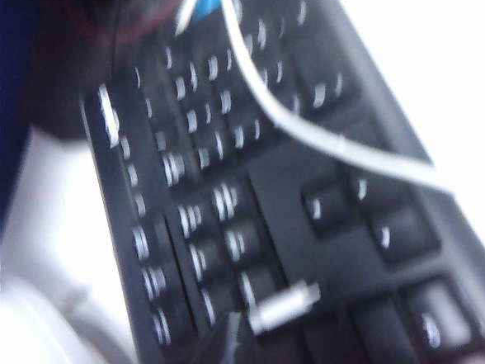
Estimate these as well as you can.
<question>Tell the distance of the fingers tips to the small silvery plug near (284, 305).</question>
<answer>Roughly 51 mm.</answer>
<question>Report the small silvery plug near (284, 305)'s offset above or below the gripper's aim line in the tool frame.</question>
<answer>Down by 35 mm.</answer>
